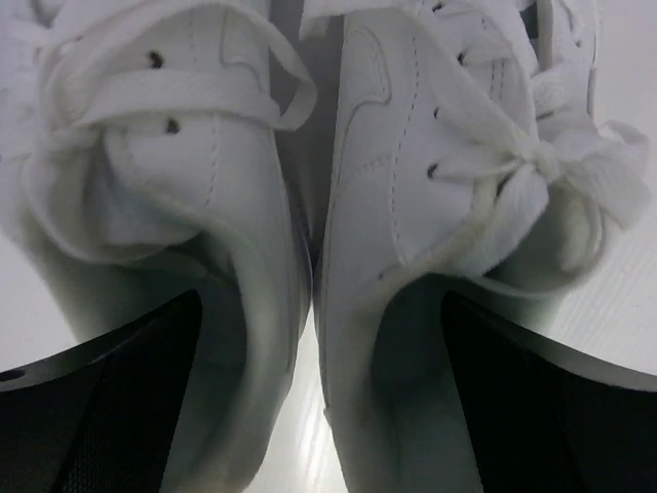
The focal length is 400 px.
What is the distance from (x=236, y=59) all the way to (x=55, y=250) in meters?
0.064

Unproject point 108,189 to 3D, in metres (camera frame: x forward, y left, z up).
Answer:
(0.090, 0.050, 0.013)

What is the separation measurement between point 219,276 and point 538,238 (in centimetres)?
9.2

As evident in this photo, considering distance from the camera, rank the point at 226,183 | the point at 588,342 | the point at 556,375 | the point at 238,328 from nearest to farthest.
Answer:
the point at 556,375 → the point at 226,183 → the point at 238,328 → the point at 588,342

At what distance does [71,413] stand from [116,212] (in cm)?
4.4

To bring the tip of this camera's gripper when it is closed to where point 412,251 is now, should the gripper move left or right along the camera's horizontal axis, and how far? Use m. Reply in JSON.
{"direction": "right", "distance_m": 0.021}

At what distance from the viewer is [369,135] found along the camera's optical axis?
96 millimetres

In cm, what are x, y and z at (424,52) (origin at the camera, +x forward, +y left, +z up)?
(9.3, -2.2, 4.6)

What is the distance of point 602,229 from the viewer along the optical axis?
8.6 centimetres

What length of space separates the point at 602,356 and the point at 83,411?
10.85 inches

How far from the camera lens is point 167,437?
0.106 meters

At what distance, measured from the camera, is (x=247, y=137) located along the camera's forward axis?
0.098 m

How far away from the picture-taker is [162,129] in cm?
8.7

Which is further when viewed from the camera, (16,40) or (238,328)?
(238,328)

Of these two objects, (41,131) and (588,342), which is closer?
(41,131)

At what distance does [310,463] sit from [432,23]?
0.271 metres

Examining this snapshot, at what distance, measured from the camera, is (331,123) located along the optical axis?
18.6 cm

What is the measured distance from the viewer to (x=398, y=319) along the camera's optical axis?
0.137 meters

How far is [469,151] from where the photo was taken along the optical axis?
0.085m

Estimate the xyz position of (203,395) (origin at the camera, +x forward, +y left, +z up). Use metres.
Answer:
(0.127, 0.040, -0.047)

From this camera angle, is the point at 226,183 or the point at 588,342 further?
the point at 588,342

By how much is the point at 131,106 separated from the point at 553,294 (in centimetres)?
10.7

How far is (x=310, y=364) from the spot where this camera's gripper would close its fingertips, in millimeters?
107

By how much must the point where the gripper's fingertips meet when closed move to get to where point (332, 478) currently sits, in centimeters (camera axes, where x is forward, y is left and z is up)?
(13.0, -0.5, -14.2)

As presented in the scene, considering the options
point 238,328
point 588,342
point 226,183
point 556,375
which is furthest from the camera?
point 588,342

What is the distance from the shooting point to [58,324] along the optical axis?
23.7 cm

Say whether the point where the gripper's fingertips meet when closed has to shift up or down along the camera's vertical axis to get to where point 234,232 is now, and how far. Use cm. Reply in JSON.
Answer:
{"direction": "up", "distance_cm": 2.2}
